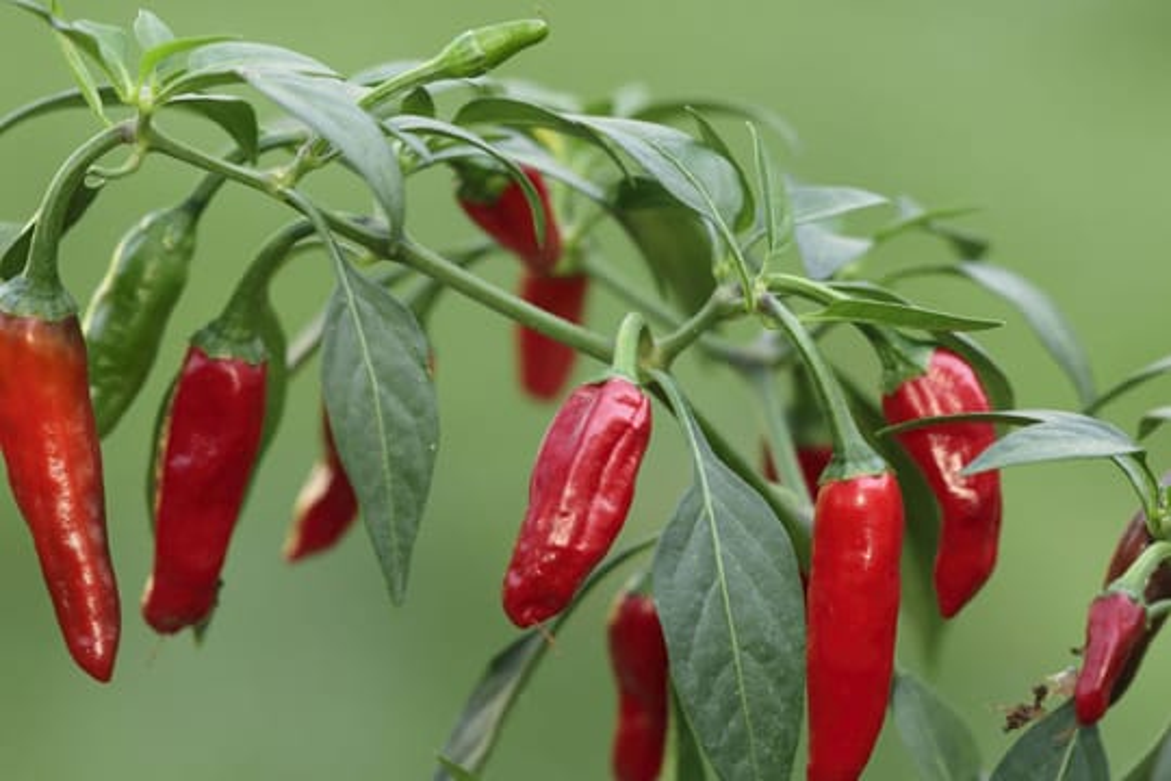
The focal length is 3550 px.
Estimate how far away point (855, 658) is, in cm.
52.2
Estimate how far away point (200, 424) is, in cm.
56.6
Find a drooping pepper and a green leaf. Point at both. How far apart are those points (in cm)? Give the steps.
Drooping pepper: at (946, 476), depth ≈ 55.6 cm
Green leaf: at (382, 413), depth ≈ 51.7 cm
Gap in the image plane ≈ 8.7 cm
Depth gap = 55.6 - 51.7 = 3.9 cm
Straight-line distance = √(gap in the image plane² + depth gap²) = √(8.7² + 3.9²) = 9.5 cm
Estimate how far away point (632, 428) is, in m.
0.529
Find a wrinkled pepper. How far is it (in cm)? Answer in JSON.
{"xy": [202, 474], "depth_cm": 56.6}
